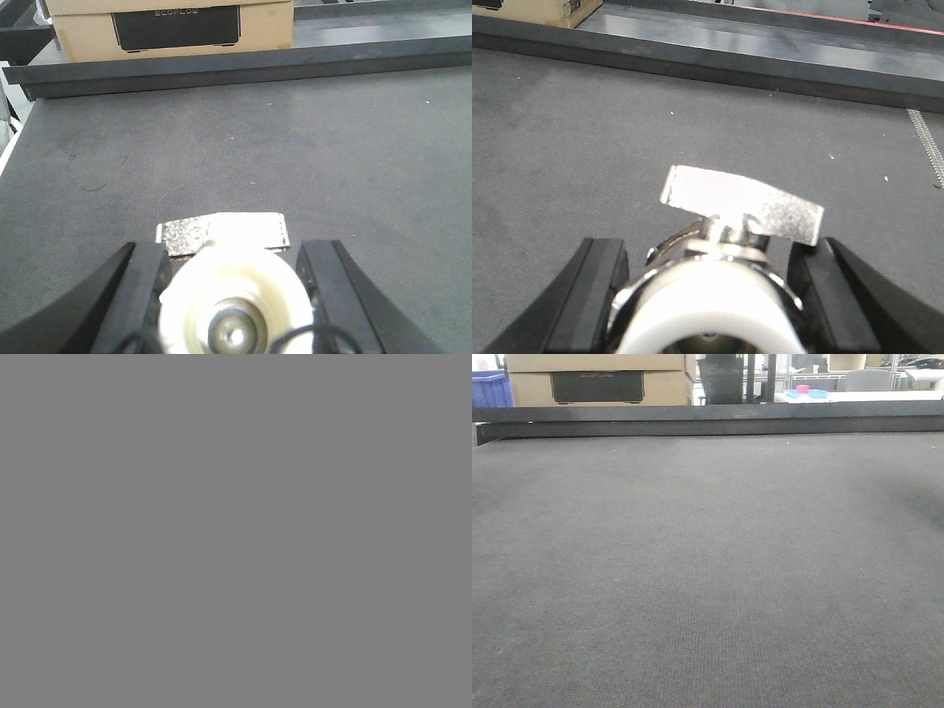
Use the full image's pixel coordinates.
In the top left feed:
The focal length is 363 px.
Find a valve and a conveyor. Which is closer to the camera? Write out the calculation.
Valve: at (221, 232), depth ~ 15.3 cm
Conveyor: at (294, 148), depth ~ 67.5 cm
Compare the depths: 15.3 < 67.5
Closer to the camera: valve
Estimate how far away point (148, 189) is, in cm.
61.4
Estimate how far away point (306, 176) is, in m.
0.623
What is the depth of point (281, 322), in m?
0.098
